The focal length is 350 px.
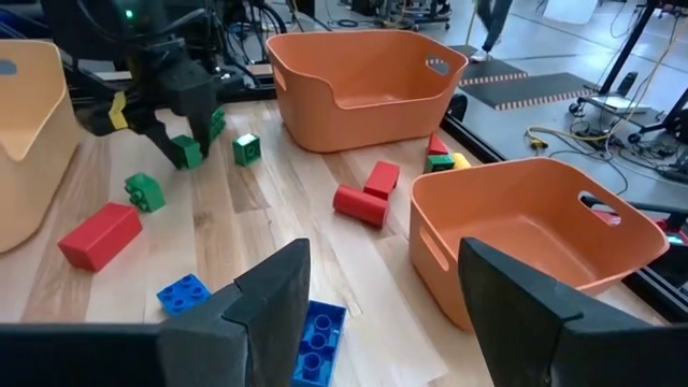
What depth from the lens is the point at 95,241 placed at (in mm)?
307

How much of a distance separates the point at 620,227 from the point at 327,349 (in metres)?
0.301

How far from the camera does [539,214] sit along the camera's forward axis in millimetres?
410

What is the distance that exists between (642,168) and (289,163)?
289.0 cm

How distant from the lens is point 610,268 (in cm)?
33.7

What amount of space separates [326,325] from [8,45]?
0.508 meters

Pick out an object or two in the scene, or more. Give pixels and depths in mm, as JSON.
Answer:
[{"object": "green brick", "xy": [190, 152], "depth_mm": 438}, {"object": "blue block", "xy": [319, 333], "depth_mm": 267}]

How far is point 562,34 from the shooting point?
15.365 feet

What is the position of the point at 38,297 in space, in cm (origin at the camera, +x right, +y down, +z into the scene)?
(-26.4, 8.6, 29.3)

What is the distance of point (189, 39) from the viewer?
53.6 cm

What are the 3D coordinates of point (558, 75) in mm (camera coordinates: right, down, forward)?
(2259, -1292, 3710)

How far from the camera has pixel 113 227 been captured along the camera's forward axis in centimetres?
32.3

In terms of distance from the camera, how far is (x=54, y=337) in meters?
0.035

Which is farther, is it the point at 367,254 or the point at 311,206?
the point at 311,206

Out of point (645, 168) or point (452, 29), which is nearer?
point (645, 168)

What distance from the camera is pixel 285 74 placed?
442mm

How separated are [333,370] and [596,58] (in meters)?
5.069

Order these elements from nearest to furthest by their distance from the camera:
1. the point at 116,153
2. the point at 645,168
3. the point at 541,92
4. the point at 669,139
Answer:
the point at 116,153 < the point at 645,168 < the point at 669,139 < the point at 541,92
